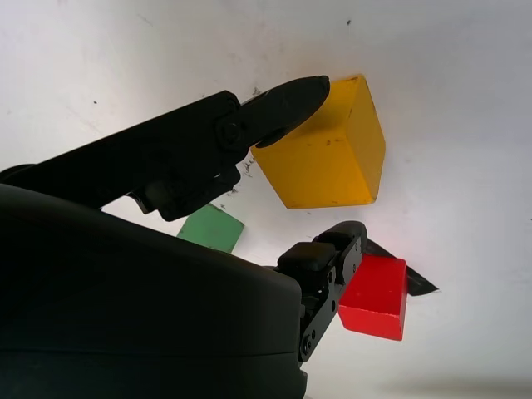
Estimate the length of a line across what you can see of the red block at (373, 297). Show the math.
Physical size ≈ 6.0 cm
Edge pixels: (369, 334), (379, 257)
Apparent size = √((379 − 369)² + (334 − 257)²) = 78 px
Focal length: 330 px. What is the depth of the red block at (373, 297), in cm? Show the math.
Depth = focal length × physical size / apparent size = 330 × 6.0 / 78 = 25.4 cm
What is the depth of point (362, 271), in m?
0.259
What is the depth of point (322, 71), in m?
0.173
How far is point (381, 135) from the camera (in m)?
0.183
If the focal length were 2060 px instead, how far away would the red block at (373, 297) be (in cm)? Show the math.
Depth = focal length × physical size / apparent size = 2060 × 6.0 / 78 = 158.5 cm
